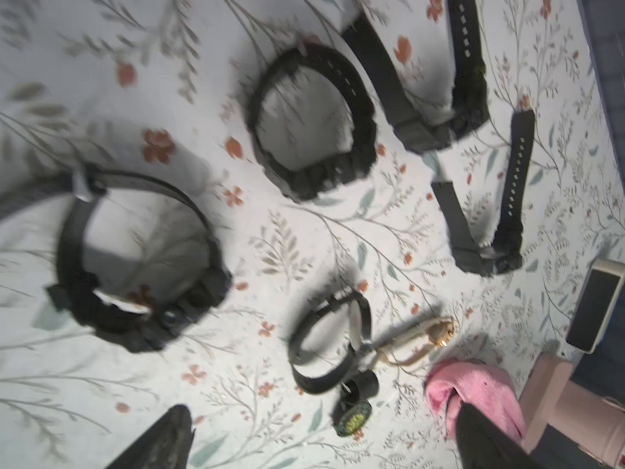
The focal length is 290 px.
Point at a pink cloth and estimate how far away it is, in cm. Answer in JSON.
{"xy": [484, 386], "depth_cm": 32.3}
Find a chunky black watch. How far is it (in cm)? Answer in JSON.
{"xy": [143, 333], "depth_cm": 12.9}
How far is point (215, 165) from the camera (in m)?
0.167
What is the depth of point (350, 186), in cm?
21.5
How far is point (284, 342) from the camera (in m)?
0.224
